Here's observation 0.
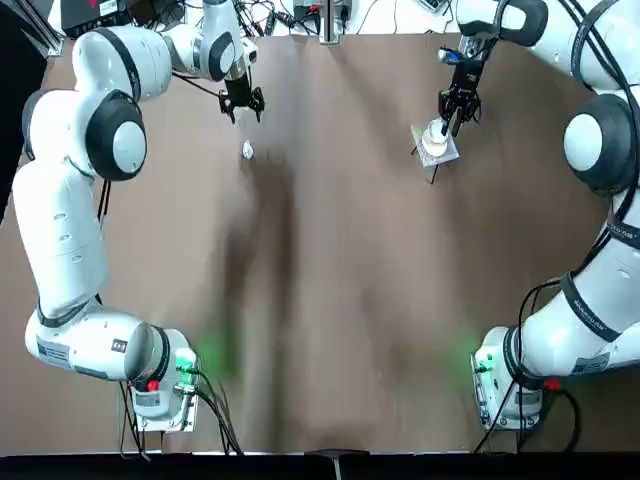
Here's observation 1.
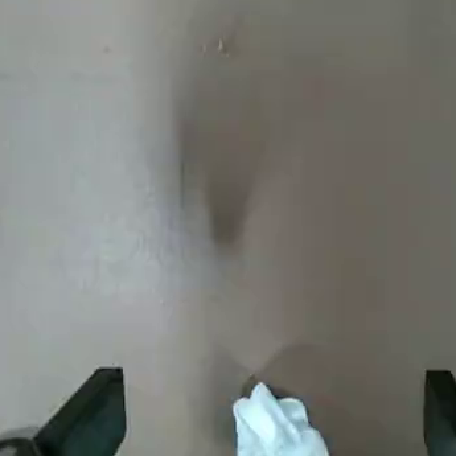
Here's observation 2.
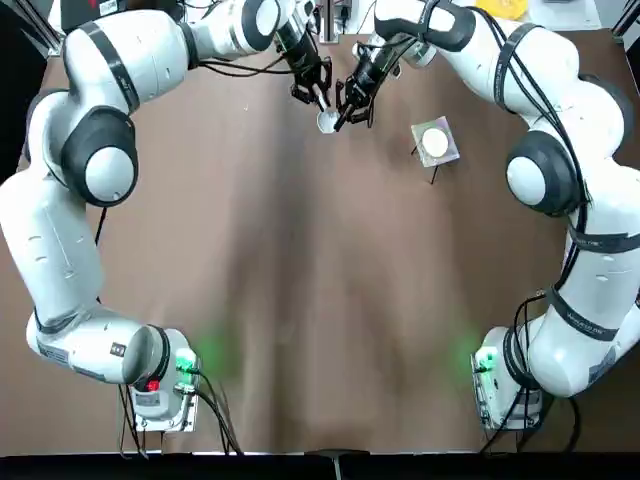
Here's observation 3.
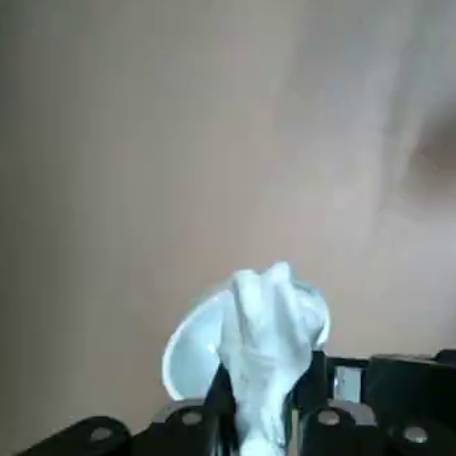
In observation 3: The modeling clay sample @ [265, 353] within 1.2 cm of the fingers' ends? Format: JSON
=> {"answer": false}
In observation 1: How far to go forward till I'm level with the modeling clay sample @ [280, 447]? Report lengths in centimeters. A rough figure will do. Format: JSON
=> {"answer_cm": 5}
